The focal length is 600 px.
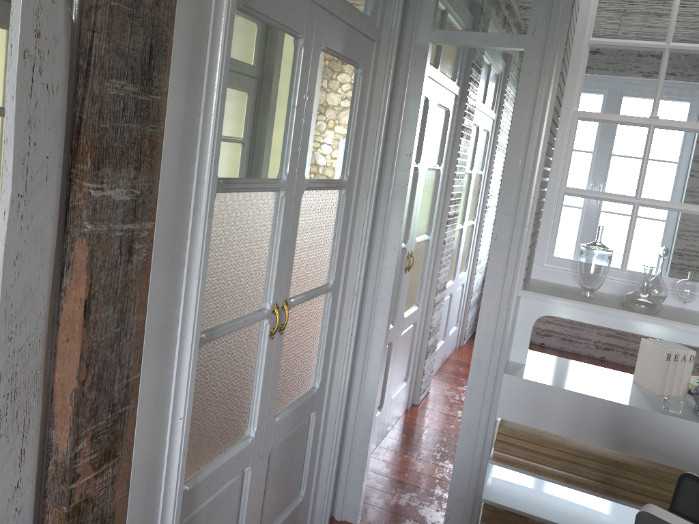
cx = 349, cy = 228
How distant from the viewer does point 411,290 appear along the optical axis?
12.1ft

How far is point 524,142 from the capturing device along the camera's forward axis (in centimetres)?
234

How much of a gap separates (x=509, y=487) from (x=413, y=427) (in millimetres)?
1210

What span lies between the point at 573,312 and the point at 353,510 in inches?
51.8

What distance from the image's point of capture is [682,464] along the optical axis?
7.30 ft

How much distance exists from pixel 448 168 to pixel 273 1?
2.42m

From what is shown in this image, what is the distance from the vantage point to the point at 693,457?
2.21 meters

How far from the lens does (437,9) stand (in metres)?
2.47

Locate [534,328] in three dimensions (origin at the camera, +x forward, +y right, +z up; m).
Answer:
(6.05, 1.85, -1.00)

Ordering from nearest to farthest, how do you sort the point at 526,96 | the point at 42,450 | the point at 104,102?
the point at 104,102 < the point at 42,450 < the point at 526,96

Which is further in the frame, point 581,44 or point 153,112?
point 581,44

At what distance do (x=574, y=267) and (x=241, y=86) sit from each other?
1727mm

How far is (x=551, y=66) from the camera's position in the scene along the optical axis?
2.28 meters

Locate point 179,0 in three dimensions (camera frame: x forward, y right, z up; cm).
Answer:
(121, -34, 46)

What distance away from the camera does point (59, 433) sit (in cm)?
116

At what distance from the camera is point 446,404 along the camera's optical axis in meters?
4.23

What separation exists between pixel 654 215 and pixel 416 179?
1203mm

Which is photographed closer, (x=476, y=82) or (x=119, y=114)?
(x=119, y=114)

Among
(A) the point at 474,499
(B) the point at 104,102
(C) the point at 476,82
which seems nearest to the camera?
(B) the point at 104,102

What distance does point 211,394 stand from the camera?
1710 millimetres

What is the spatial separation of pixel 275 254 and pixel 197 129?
650 millimetres

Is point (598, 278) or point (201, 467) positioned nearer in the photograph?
point (201, 467)

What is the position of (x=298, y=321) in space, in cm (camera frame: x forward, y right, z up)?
(218, -18, -34)
